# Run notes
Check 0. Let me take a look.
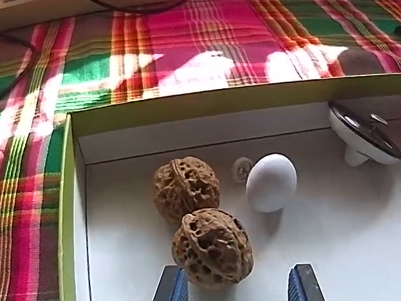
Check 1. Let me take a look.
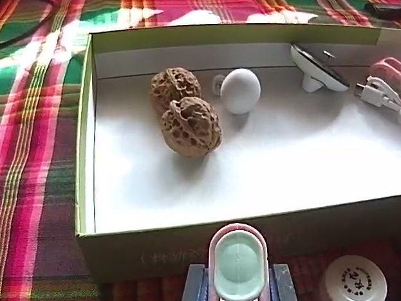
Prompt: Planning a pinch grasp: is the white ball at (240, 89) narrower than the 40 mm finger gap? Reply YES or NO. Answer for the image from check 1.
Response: YES

